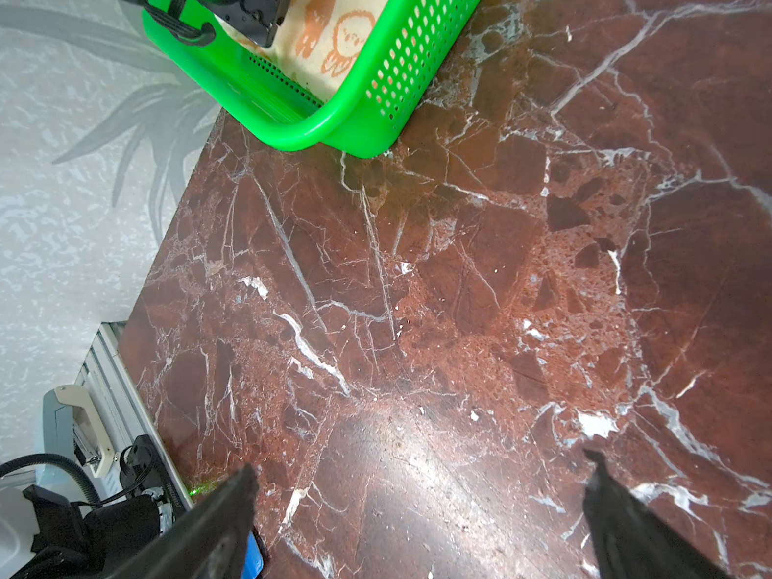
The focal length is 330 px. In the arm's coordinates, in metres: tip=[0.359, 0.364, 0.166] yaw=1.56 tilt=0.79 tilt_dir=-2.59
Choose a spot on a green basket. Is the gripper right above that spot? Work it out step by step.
Green basket: pixel (360, 121)
Going straight down, the gripper lands at: (518, 411)
Gap right in the image ≈ -0.091 m
Gap up in the image ≈ 0.197 m
Image right, in the arm's axes = (cos(yaw), sin(yaw)) = (cos(1.56), sin(1.56)) = (0.011, 1.000)
Image up, in the arm's axes = (-sin(yaw), cos(yaw)) = (-1.000, 0.011)
Move = gap right × image right + gap up × image up = -0.091 × (0.011, 1.000) + 0.197 × (-1.000, 0.011) = (-0.198, -0.089) m
New position = tip + move = (0.359, 0.364) + (-0.198, -0.089) = (0.161, 0.275) m
Length of the move = √((-0.198)² + (-0.089)²) = 0.217 m
Lined up (within 0.02 m)? 0.217 ≥ 0.02, so no
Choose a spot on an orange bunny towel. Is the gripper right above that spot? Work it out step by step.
Orange bunny towel: pixel (324, 31)
Going straight down, the gripper lands at: (518, 411)
Gap right in the image ≈ -0.162 m
Gap up in the image ≈ 0.334 m
Image right, in the arm's axes = (cos(yaw), sin(yaw)) = (cos(1.56), sin(1.56)) = (0.011, 1.000)
Image up, in the arm's axes = (-sin(yaw), cos(yaw)) = (-1.000, 0.011)
Move = gap right × image right + gap up × image up = -0.162 × (0.011, 1.000) + 0.334 × (-1.000, 0.011) = (-0.336, -0.158) m
New position = tip + move = (0.359, 0.364) + (-0.336, -0.158) = (0.023, 0.206) m
Length of the move = √((-0.336)² + (-0.158)²) = 0.371 m
Lined up (within 0.02 m)? 0.371 ≥ 0.02, so no
